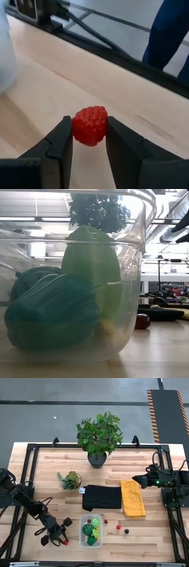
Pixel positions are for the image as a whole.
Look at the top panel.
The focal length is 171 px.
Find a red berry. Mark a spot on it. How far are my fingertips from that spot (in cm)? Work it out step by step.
Where the fingertips would meet: pixel (91, 125), depth ≈ 11.0 cm
Red berry: pixel (89, 125), depth ≈ 9.7 cm
Ahead = object depth - fingertip depth = 9.7 - 11.0 = -1.3 cm
Right of the fingertips ≈ -0.2 cm
Down from the fingertips ≈ -0.2 cm
Straight-line distance = sqrt(ahead^2 + right^2 + down^2) = sqrt((-1.3)^2 + (-0.2)^2 + (-0.2)^2) = 1.3 cm
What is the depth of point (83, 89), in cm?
17.1
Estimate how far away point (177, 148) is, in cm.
13.1
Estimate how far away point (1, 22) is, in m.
0.12
